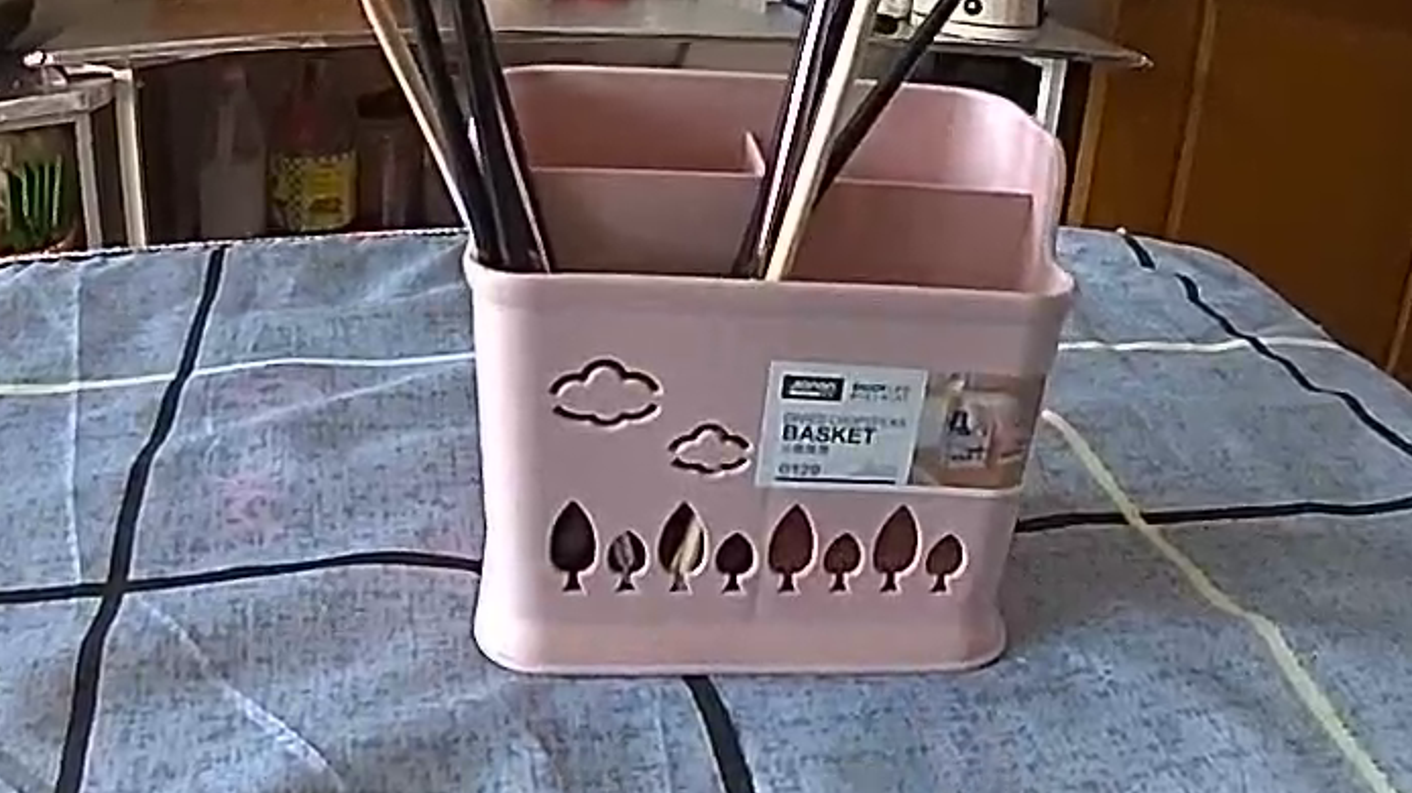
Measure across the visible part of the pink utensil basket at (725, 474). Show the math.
Physical size ≈ 13.8 cm
Edge pixels: (477, 370), (1048, 370)
Apparent size = 1048 - 477 = 571 px
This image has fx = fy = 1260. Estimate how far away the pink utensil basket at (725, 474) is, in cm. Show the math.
Depth = focal length × physical size / apparent size = 1260 × 13.8 / 571 = 30.5 cm
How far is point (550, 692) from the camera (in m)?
0.317
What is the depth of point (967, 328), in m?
0.291
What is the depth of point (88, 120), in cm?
103.0
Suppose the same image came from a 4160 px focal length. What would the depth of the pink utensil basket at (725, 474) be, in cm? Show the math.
Depth = focal length × physical size / apparent size = 4160 × 13.8 / 571 = 100.5 cm
